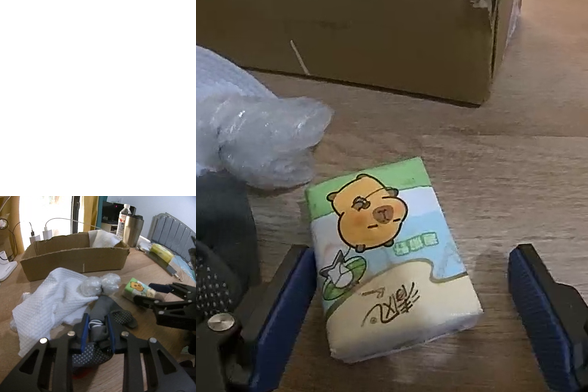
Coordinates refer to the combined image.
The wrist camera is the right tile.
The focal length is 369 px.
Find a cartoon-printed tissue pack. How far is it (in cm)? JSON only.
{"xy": [391, 257], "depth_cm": 11.0}
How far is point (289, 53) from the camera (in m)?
0.206
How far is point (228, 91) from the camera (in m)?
0.180
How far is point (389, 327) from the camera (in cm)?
9.7
